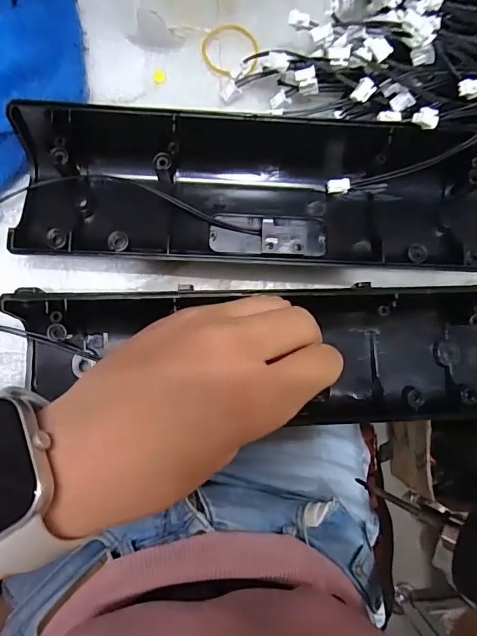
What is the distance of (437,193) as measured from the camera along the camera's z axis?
0.24 meters

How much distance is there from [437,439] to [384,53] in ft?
2.81

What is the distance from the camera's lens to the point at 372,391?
233mm

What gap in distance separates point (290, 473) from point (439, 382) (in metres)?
0.22

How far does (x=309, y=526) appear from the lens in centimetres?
36.4

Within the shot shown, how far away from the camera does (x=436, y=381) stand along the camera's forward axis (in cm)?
23.5

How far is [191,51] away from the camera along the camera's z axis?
0.24 meters

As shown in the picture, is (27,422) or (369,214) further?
(369,214)

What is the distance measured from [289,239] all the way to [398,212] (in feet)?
0.21

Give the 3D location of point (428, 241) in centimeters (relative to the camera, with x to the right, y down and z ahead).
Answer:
(10.1, -4.1, 23.1)

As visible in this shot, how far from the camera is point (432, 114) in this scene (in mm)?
201

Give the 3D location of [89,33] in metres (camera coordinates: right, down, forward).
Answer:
(-0.078, -0.149, 0.227)

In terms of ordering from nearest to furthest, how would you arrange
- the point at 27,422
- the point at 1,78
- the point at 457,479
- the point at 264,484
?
the point at 27,422 < the point at 1,78 < the point at 264,484 < the point at 457,479

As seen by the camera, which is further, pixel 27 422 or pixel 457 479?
pixel 457 479

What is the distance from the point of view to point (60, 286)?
0.22 m

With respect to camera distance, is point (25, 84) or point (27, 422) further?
point (25, 84)

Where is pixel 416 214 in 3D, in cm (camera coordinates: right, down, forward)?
(9.6, -5.6, 23.4)

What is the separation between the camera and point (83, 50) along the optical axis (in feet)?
0.74

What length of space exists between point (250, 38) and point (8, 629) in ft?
1.48

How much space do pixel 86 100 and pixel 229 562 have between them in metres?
0.31

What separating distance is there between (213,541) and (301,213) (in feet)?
0.81

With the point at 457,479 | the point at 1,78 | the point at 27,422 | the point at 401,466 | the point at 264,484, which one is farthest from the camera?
the point at 401,466

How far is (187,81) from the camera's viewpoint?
0.24 m
